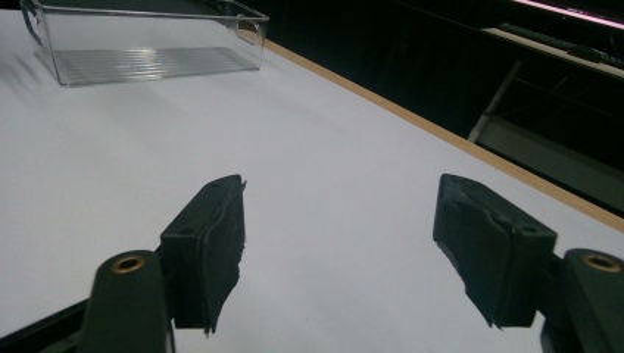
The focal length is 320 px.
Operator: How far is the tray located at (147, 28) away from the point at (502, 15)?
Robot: 64.5 inches.
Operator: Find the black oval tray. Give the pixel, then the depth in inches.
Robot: Black oval tray not found.
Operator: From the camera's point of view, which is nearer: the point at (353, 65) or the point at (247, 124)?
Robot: The point at (247, 124).
